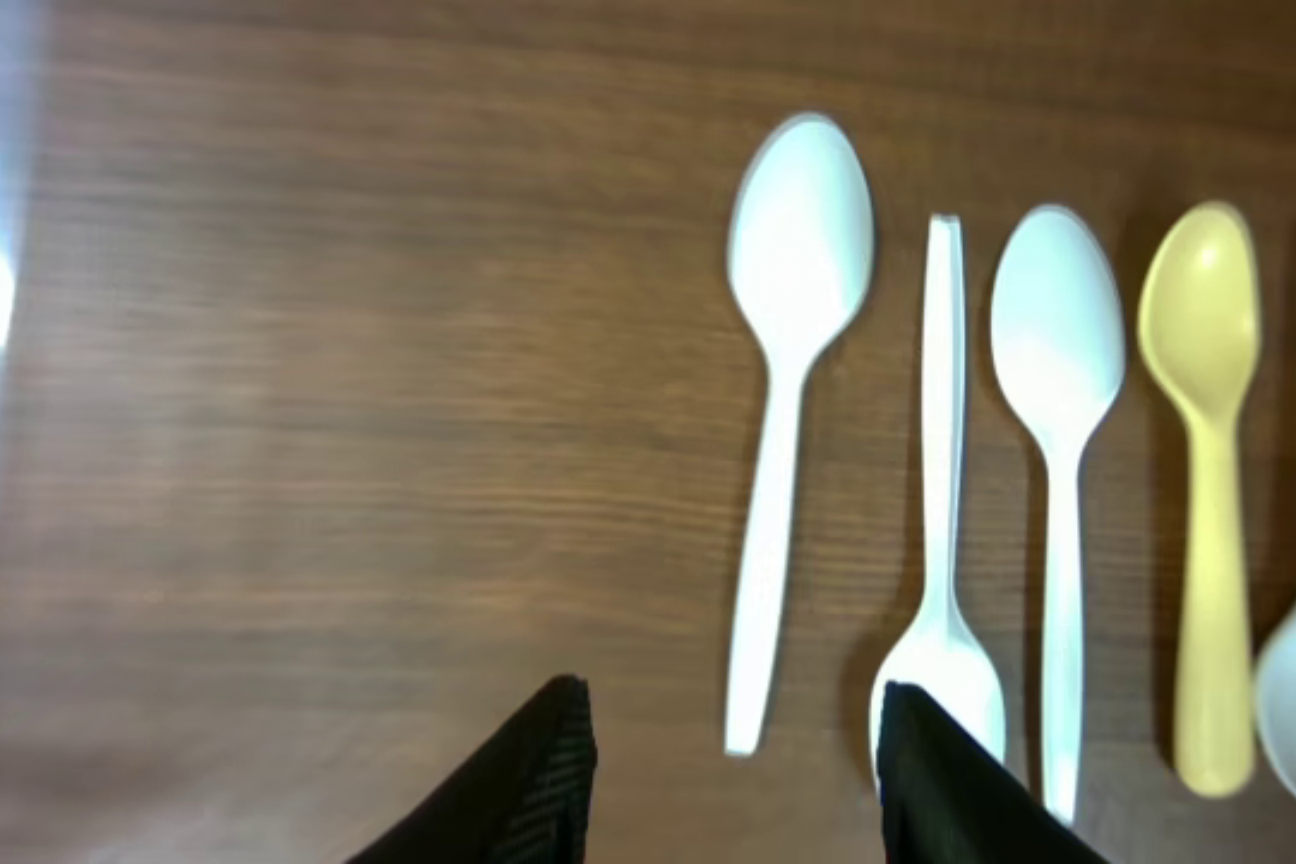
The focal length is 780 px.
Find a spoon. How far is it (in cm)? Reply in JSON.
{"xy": [1198, 325], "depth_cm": 20.2}
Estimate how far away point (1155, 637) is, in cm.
21.6
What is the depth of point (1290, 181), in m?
0.215
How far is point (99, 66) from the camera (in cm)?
18.9
